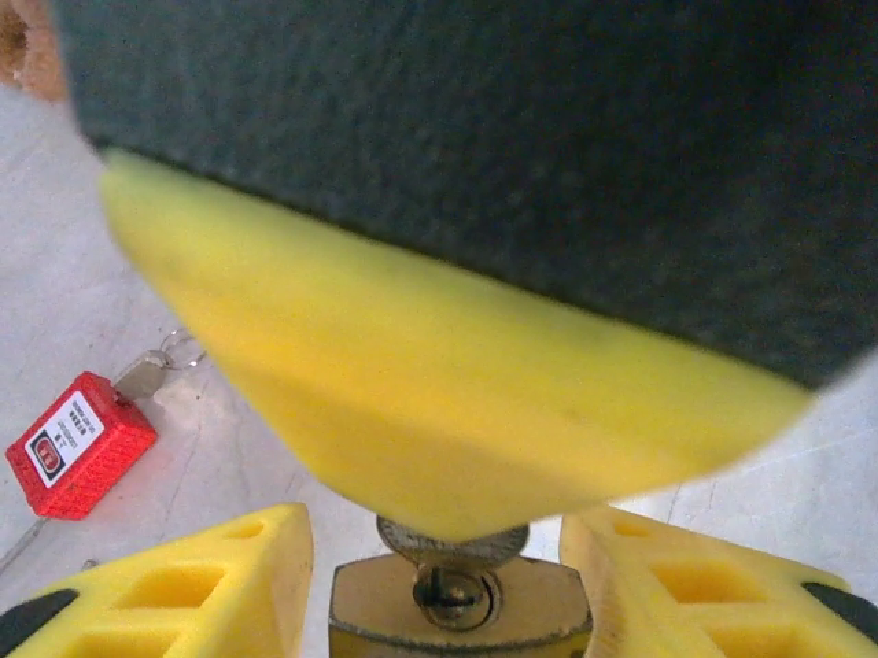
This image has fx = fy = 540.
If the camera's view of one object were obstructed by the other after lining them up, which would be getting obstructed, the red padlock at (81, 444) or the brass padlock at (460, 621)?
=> The red padlock
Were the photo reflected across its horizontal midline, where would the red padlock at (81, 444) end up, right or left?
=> Left
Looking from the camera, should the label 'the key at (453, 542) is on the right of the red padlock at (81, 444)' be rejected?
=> No
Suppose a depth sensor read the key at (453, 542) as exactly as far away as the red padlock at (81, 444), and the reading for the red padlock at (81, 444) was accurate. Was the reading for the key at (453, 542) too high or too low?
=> Too high
